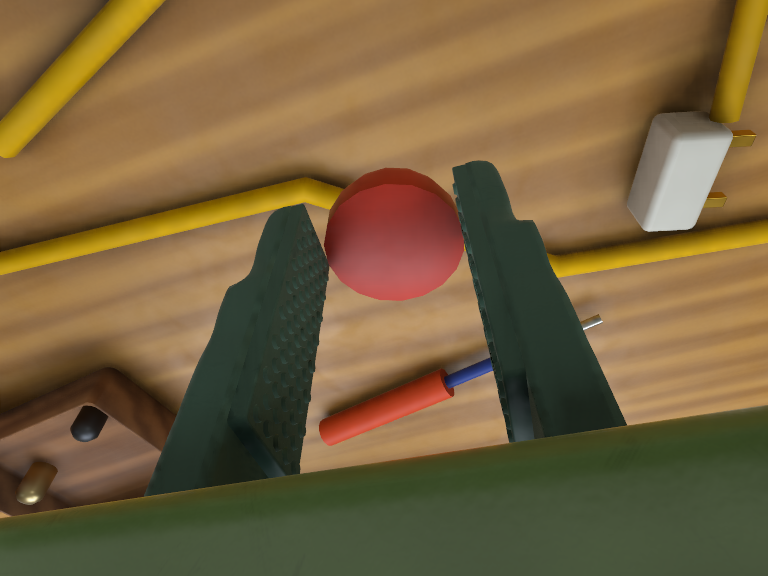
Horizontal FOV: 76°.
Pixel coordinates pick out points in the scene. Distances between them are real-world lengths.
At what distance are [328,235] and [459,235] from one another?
0.120 ft

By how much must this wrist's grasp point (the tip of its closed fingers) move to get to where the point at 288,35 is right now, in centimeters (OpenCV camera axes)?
(-5.6, -12.1, 14.2)

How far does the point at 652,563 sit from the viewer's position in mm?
37

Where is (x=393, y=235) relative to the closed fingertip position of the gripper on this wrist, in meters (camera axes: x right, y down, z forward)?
(0.002, 0.012, -0.010)

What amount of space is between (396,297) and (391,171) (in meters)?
0.04

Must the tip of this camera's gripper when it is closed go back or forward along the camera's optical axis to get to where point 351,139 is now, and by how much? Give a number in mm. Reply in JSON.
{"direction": "forward", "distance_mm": 182}

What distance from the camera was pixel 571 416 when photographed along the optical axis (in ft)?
0.20

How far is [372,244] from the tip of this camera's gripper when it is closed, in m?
0.02

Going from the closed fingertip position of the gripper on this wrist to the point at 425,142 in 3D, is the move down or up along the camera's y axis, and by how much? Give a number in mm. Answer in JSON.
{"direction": "up", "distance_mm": 71}

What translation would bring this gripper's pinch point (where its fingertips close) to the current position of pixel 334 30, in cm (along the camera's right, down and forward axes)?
(-2.9, -12.3, 14.1)

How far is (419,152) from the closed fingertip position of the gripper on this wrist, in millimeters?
200

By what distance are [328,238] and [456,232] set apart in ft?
0.12

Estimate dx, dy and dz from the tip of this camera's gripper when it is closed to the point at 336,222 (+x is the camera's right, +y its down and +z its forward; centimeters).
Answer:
(-1.4, 0.8, -1.0)

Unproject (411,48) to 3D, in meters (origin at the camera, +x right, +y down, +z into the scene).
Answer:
(0.016, -0.142, 0.291)

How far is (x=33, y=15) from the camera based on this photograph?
0.917ft

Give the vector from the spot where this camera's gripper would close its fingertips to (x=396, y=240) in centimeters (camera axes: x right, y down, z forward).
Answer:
(0.3, 1.3, -1.0)

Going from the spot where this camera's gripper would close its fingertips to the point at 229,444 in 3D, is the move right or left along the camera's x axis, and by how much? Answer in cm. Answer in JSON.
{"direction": "left", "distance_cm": 2.5}

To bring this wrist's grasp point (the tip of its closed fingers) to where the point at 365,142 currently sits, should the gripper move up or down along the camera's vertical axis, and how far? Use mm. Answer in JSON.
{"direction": "up", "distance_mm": 71}

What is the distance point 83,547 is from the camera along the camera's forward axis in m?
0.05

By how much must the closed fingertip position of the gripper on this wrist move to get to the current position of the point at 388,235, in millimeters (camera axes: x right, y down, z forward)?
(1, 12, -10)
